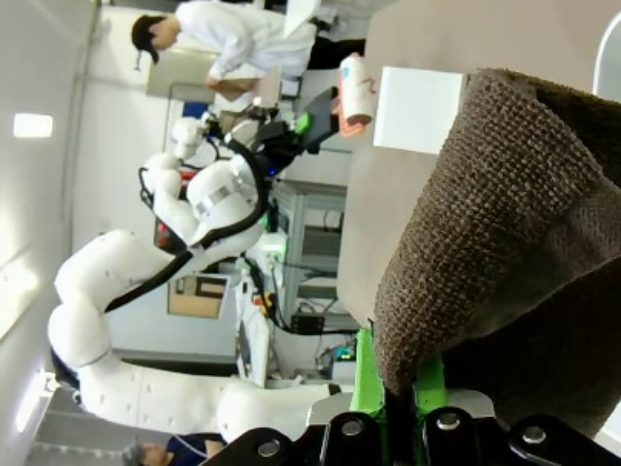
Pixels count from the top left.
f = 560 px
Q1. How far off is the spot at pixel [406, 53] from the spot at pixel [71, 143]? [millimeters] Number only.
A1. 5155

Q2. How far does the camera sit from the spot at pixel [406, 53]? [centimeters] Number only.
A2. 89.3

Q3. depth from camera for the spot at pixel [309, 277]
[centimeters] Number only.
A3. 251.5

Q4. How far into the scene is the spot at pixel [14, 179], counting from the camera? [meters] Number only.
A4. 3.777

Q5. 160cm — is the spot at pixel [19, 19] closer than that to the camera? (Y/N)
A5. N.

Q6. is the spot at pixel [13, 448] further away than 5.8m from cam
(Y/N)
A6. N.

